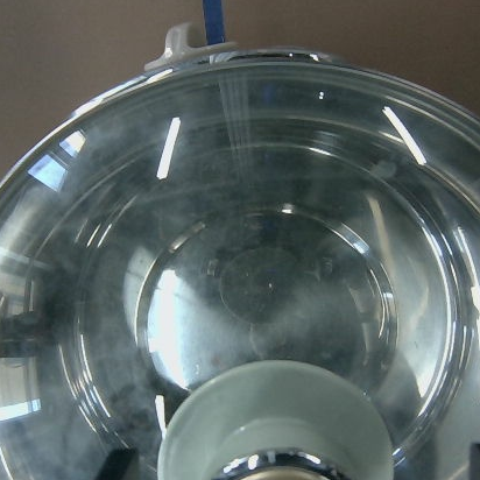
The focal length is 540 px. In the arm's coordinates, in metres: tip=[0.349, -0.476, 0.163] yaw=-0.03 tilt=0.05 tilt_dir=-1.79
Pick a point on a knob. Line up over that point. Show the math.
Knob: pixel (275, 438)
Going straight down, the gripper lands at: (300, 456)
Gap right in the image ≈ -0.008 m
Gap up in the image ≈ 0.018 m
Image right, in the arm's axes = (cos(yaw), sin(yaw)) = (cos(-0.03), sin(-0.03)) = (1.000, -0.030)
Image up, in the arm's axes = (-sin(yaw), cos(yaw)) = (0.030, 1.000)
Move = gap right × image right + gap up × image up = -0.008 × (1.000, -0.030) + 0.018 × (0.030, 1.000) = (-0.007, 0.018) m
Target = tip + move = (0.349, -0.476) + (-0.007, 0.018) = (0.342, -0.458) m
Distance to move = √((-0.007)² + 0.018²) = 0.019 m
Lined up before moving (within 0.02 m)? 0.019 < 0.02, so yes
